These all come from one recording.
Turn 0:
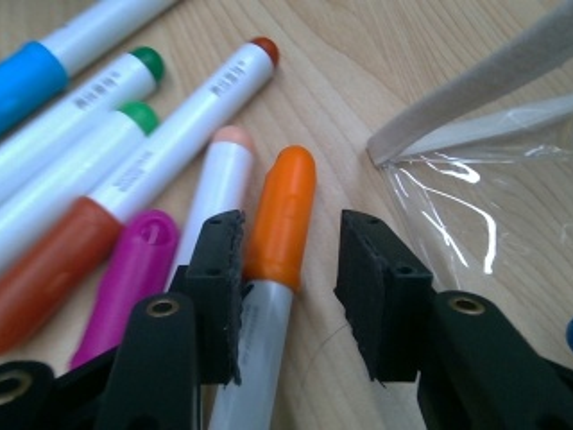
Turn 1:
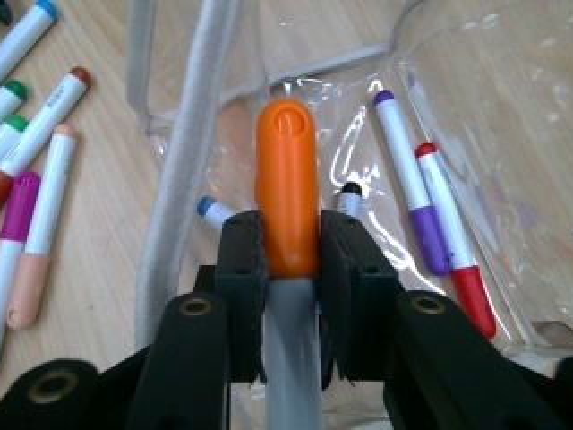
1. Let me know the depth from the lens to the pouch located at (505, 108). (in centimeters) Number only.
30.8
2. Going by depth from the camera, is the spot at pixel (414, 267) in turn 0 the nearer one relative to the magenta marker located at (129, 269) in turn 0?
yep
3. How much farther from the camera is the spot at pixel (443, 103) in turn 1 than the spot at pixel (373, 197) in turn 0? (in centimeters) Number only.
16.3
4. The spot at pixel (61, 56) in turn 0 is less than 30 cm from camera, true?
yep
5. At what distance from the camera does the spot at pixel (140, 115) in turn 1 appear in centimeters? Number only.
22.6
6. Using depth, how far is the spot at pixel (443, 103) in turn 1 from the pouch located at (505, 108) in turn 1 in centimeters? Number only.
4.9
